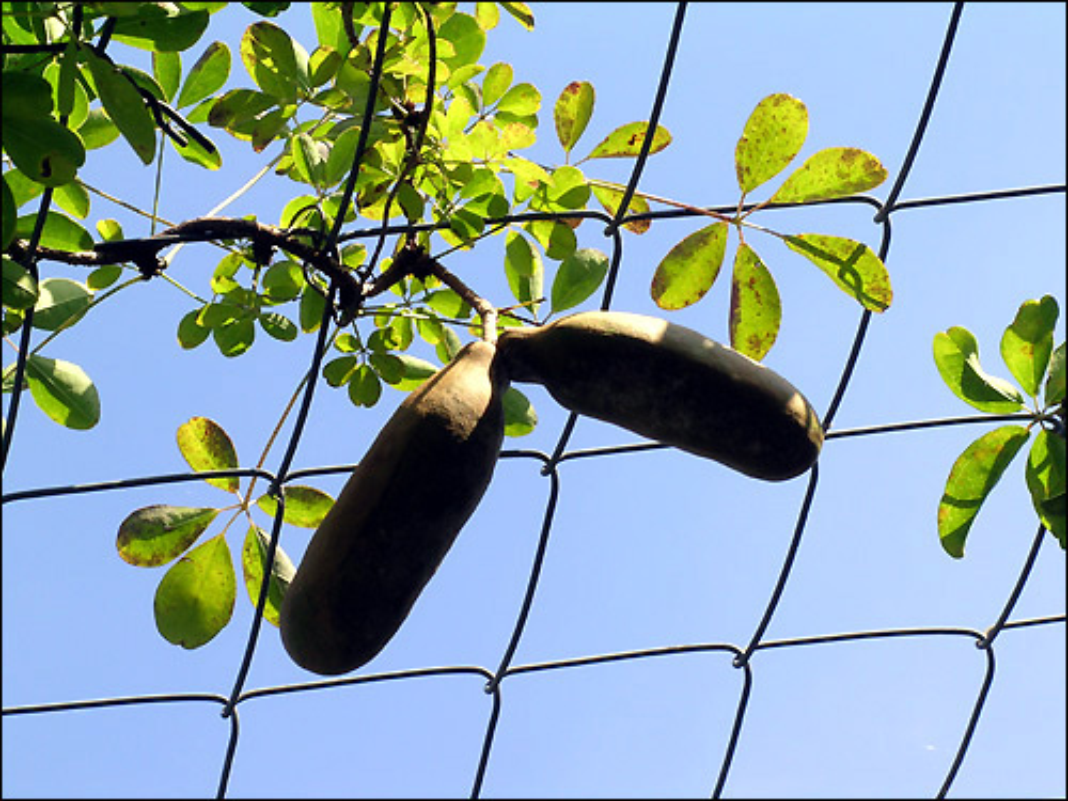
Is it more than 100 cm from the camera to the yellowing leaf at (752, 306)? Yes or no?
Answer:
no
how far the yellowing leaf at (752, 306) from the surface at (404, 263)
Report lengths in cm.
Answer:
approximately 12.6 cm
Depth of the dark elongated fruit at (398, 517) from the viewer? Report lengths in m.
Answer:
approximately 0.609 m
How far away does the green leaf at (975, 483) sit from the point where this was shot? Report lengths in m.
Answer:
approximately 0.691 m
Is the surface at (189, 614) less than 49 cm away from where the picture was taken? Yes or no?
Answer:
no
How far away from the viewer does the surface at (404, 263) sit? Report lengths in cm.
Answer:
approximately 69.1 cm
